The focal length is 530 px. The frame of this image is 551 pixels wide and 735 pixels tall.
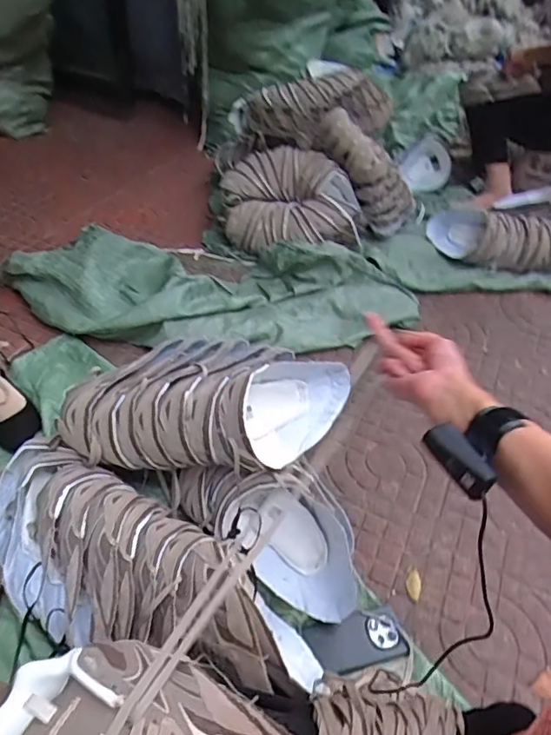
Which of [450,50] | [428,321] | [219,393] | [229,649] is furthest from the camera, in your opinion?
[450,50]

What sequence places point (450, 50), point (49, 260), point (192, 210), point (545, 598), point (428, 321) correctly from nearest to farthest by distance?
1. point (545, 598)
2. point (49, 260)
3. point (428, 321)
4. point (192, 210)
5. point (450, 50)

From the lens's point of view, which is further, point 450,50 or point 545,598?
point 450,50

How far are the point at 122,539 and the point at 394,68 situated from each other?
218.4 centimetres

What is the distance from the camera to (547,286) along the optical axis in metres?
1.52

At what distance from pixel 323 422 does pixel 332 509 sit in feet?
0.49

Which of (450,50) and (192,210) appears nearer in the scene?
(192,210)

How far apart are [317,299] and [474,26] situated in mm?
1399

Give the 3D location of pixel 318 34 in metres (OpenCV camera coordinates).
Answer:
(0.131, -1.016, 1.618)

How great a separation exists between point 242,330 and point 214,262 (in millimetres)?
362

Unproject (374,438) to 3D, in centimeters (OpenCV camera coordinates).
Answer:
(20.6, 14.8, 111.0)

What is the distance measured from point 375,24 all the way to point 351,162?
0.67m

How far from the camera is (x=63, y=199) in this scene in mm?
1553

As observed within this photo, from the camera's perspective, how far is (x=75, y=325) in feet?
3.79

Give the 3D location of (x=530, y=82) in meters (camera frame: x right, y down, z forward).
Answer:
(0.687, -0.767, 1.430)

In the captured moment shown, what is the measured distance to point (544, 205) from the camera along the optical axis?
5.174ft

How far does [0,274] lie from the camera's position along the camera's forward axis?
1245mm

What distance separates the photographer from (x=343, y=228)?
143.8cm

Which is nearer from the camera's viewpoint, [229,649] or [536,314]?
[229,649]

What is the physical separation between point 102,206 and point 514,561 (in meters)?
1.37

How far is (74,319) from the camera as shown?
1166mm

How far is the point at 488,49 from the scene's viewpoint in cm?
205.3

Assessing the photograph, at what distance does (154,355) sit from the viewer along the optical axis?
86.7 cm
